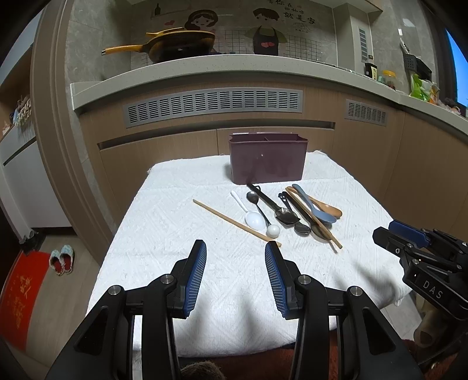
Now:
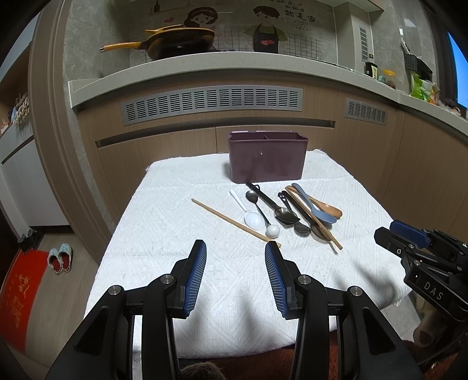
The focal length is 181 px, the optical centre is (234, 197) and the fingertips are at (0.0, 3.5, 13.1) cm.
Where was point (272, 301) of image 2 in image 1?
[272, 300]
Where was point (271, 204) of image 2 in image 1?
[271, 204]
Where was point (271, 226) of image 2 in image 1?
[271, 226]
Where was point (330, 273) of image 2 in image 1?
[331, 272]
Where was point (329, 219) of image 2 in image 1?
[329, 219]
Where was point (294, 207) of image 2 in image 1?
[294, 207]
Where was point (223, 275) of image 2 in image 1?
[224, 274]
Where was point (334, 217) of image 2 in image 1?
[334, 217]
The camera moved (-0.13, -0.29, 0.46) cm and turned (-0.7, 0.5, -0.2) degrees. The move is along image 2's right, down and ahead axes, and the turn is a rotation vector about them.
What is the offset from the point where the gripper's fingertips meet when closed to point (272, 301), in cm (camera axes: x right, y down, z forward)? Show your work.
Match in image 1: (272, 300)
Lens distortion: too large to triangulate
Depth by eye ≈ 19.5 cm
Right of the camera ≈ 4.7 cm
Down from the camera ≈ 12.9 cm
From the fingertips = (right, down, depth) - fingertips = (4.7, 12.9, 19.5) - (0.0, 3.5, 13.1) = (4.7, 9.4, 6.4) cm
If I closed now, would that point be between the fingertips? no
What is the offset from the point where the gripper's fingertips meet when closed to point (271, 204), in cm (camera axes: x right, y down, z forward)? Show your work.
Match in image 1: (271, 204)
Lens distortion: small
Without the rotation = (271, 204) rotated by (0.7, -0.5, 0.2) degrees = (269, 202)
Parallax in x = 269 - 271 = -2 px, too small to triangulate
Depth by eye ≈ 34.9 cm
Right of the camera = (x - centre x) · depth / focal length = (271 - 234) · 34.9 / 181 = 7.1 cm
Down from the camera = (y - centre y) · depth / focal length = (204 - 197) · 34.9 / 181 = 1.3 cm
From the fingertips = (right, down, depth) - fingertips = (7.1, 1.3, 34.9) - (0.0, 3.5, 13.1) = (7.1, -2.2, 21.8) cm
If I closed now, would that point be between the fingertips? no
